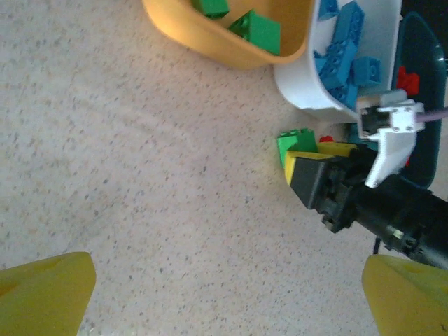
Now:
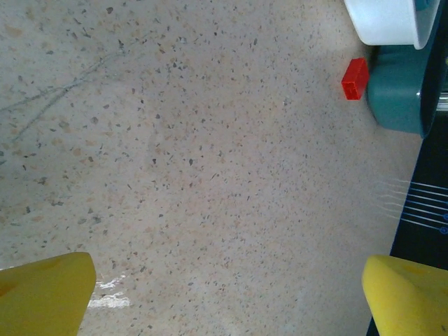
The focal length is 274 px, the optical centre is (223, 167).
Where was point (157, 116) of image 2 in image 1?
[128, 247]
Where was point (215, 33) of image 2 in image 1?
[166, 178]
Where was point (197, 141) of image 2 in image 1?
[163, 255]
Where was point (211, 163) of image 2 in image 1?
[179, 267]
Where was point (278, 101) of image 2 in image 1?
[238, 202]
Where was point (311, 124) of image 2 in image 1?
[282, 207]
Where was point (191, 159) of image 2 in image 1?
[161, 269]
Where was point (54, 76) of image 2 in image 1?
[57, 246]
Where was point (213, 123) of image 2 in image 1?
[175, 238]
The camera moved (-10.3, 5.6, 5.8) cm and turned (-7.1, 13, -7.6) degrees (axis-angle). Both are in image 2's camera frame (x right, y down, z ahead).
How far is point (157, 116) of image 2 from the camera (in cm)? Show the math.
In image 1: (128, 247)
Lens distortion: small
With the camera's turn undone = (128, 247) rotated by (7.1, -13, 7.6) degrees = (46, 200)
Disparity in x = 46 - 157 = -111 px
Pixels from centre = 46 - 223 = -177 px
Depth = (focal length * move right - pixels from centre * move ahead) / disparity = (274 * (-10.3) - (-177) * 5.8) / (-111) = (-2822.2 - (-1026.6)) / (-111) = -1795.6 / (-111) = 16.2 cm
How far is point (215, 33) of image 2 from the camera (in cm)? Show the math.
In image 1: (166, 178)
Lens distortion: small
With the camera's turn undone = (166, 178) rotated by (7.1, -13, 7.6) degrees = (98, 131)
Disparity in x = 98 - 215 = -117 px
Pixels from centre = 98 - 223 = -125 px
Depth = (focal length * move right - pixels from centre * move ahead) / disparity = (274 * (-10.3) - (-125) * 5.8) / (-117) = (-2822.2 - (-725)) / (-117) = -2097.2 / (-117) = 17.9 cm
